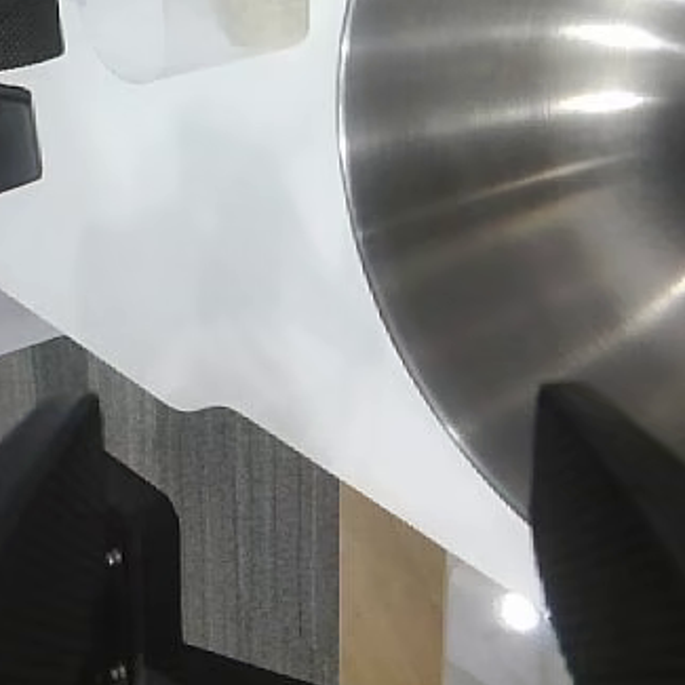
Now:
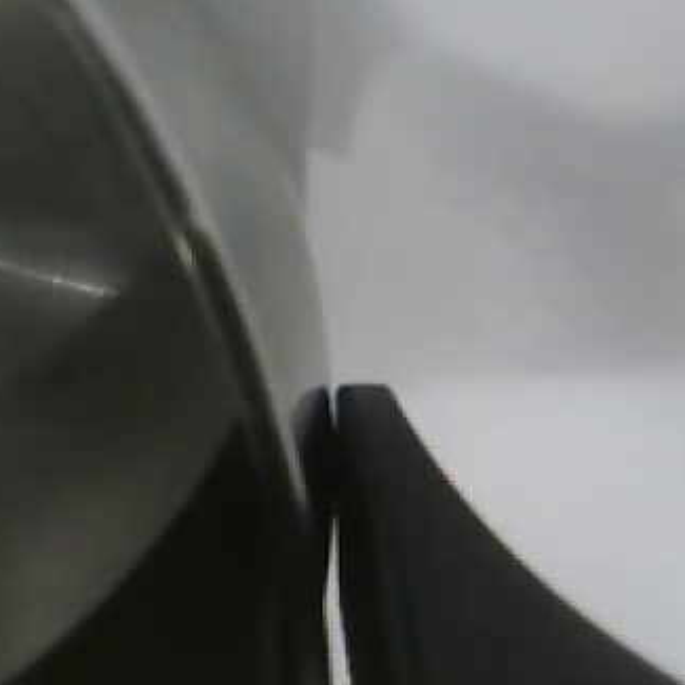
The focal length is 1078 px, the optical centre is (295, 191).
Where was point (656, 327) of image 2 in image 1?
out of view
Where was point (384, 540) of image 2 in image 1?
on the gripper
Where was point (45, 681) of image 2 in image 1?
on the gripper
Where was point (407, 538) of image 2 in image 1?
on the gripper
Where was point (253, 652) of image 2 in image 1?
on the gripper
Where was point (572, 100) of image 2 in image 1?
out of view
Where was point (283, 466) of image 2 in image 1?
on the gripper
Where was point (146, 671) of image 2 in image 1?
on the gripper
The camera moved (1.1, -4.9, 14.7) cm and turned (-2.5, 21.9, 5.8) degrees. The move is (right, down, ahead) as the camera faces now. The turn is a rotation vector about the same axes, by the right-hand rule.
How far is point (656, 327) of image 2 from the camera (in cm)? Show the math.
In image 1: out of view, so can't triangulate
Estimated depth ≈ 16.2 cm
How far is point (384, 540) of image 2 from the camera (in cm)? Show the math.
In image 1: it moves with the camera, so can't triangulate
Estimated depth ≈ 8.6 cm
